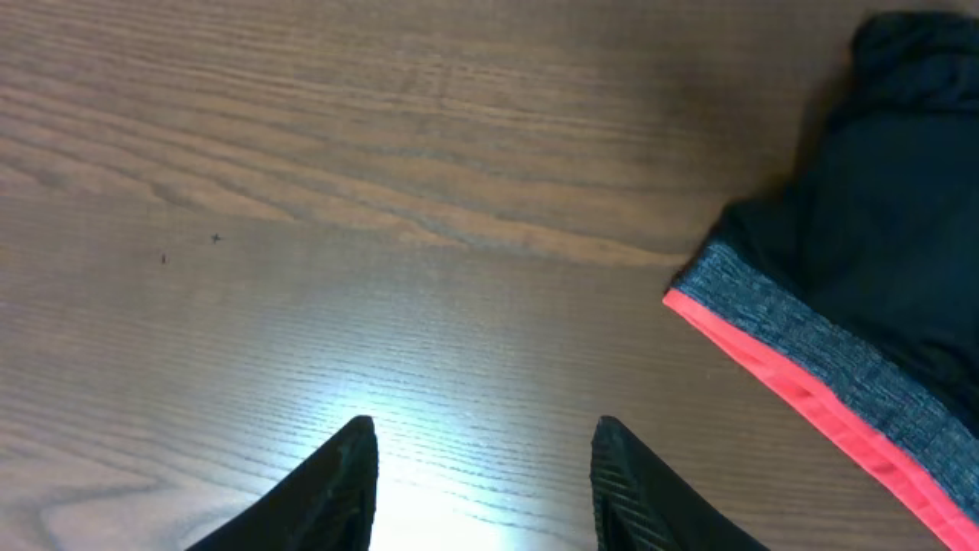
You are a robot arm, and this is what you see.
lateral correction for the hemmed pink cloth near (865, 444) ... right by 9 inches
gripper approach offset of the hemmed pink cloth ... 6 inches
